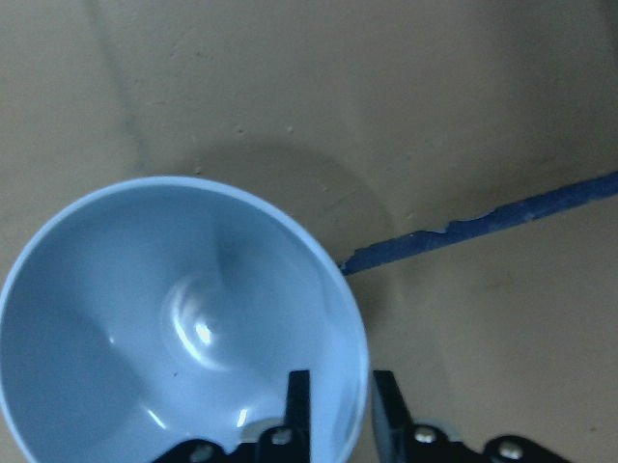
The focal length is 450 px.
lens-to-spot at pixel column 365, row 106 distance (cm) = 19.4
extra camera distance the spot at pixel column 492, row 275 compared to the spot at pixel column 329, row 273 (cm) = 4.4
d(the spot at pixel column 568, row 409, the spot at pixel column 303, row 341) (cm) = 12.6
depth at the spot at pixel column 256, row 62 (cm) = 19.5
the spot at pixel column 568, row 409 distance from lens (cm) = 20.5
the spot at pixel column 303, row 341 depth estimate (cm) = 20.3
